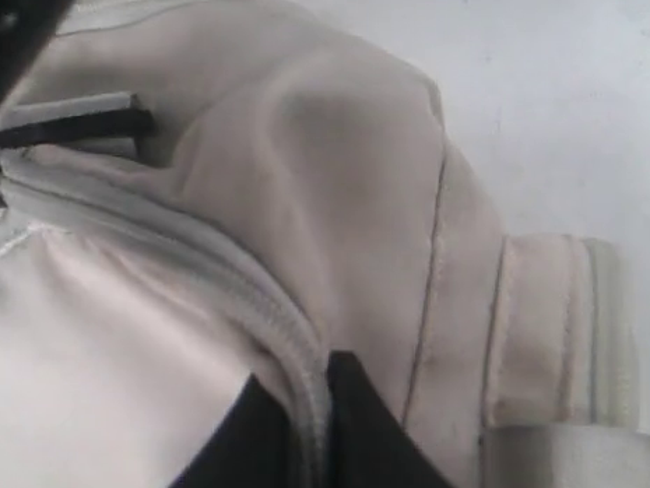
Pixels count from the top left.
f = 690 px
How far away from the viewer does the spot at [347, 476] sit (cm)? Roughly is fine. 8 cm
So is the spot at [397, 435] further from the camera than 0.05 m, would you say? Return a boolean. true
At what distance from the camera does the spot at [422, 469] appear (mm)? 82 mm
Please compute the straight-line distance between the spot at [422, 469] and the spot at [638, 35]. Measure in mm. 294 mm
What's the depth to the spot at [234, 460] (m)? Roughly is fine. 0.08 m
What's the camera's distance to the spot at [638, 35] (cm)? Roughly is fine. 32 cm
